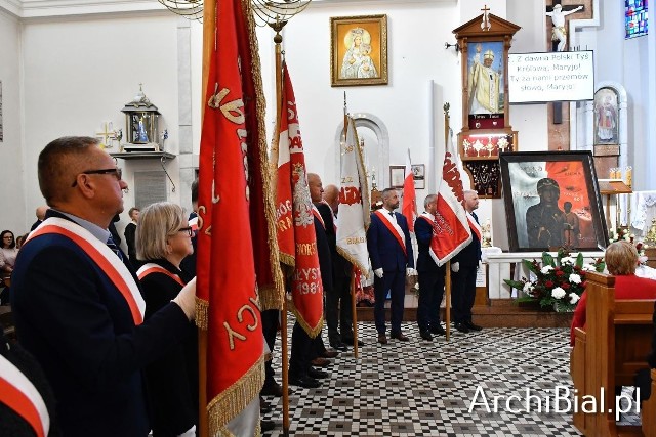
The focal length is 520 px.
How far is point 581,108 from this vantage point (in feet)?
39.8

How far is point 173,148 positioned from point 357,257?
6066 mm

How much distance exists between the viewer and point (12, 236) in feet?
26.3

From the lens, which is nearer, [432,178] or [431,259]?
[431,259]

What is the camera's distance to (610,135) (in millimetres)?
12484

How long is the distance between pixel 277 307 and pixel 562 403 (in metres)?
2.88

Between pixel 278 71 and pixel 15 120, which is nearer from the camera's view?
pixel 278 71

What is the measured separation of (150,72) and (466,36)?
5.99 metres

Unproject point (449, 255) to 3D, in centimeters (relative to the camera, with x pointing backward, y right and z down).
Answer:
(-584, 137, 42)

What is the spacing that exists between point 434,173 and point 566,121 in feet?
10.2

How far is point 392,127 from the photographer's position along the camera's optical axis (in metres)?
9.80

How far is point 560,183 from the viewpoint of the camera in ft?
26.1

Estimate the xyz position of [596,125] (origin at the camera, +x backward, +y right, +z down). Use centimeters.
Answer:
(-1251, 649, -226)

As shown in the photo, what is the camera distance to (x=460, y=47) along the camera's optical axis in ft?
30.0

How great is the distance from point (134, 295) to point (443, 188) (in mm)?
4967

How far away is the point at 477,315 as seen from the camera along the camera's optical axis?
6621 mm

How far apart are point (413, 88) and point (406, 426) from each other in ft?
24.3

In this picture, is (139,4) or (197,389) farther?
(139,4)

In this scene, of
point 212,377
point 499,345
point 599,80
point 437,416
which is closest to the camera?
point 212,377

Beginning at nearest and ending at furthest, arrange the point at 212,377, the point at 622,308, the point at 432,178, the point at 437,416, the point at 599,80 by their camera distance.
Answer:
the point at 212,377 < the point at 622,308 < the point at 437,416 < the point at 432,178 < the point at 599,80

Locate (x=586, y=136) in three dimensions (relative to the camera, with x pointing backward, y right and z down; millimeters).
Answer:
(-12211, 6121, -1939)

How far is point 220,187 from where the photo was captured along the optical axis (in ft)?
5.79

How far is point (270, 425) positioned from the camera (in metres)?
3.49
